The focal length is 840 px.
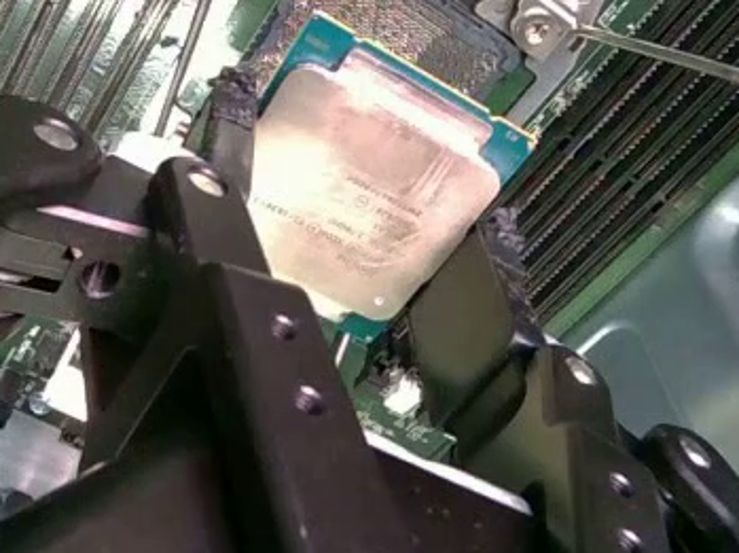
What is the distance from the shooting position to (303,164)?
141mm

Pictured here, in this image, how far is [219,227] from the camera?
0.101 m

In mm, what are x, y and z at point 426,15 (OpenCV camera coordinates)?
(12, -56, 182)

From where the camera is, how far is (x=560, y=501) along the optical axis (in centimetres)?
9.3

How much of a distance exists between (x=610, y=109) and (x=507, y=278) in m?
0.076

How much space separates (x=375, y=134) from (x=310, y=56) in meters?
0.017

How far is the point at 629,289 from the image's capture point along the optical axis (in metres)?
0.227

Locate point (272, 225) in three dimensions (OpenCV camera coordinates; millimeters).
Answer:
(-17, -9, 147)

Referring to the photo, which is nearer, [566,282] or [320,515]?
[320,515]

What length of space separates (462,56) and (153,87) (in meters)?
0.070

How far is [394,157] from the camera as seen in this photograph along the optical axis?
0.464 feet

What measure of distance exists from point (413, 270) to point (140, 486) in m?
0.094

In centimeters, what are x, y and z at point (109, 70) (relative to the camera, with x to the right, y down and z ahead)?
(-5.9, -4.7, 18.5)

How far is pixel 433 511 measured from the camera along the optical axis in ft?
0.283

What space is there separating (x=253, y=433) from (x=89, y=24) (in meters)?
0.136

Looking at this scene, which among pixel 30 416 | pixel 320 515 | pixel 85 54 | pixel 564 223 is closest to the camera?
pixel 320 515

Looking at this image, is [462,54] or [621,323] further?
[621,323]

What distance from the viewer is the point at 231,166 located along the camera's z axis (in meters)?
0.122

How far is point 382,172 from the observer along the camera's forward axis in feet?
0.469

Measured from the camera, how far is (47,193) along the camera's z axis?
0.095 m

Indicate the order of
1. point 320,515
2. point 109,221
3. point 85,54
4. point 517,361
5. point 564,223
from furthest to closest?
1. point 564,223
2. point 85,54
3. point 517,361
4. point 109,221
5. point 320,515

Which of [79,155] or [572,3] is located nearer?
[79,155]
